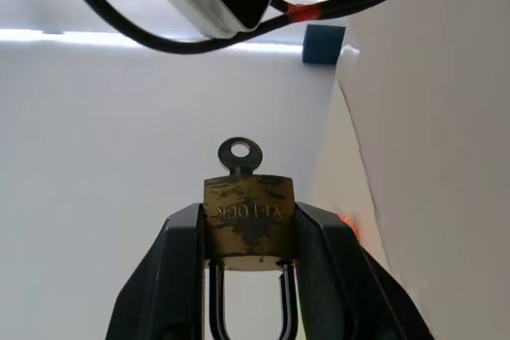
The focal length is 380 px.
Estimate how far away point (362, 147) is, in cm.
48.0
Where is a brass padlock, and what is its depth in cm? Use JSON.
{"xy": [249, 207], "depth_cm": 9.4}
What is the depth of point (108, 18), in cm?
12.8
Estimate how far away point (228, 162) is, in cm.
10.9
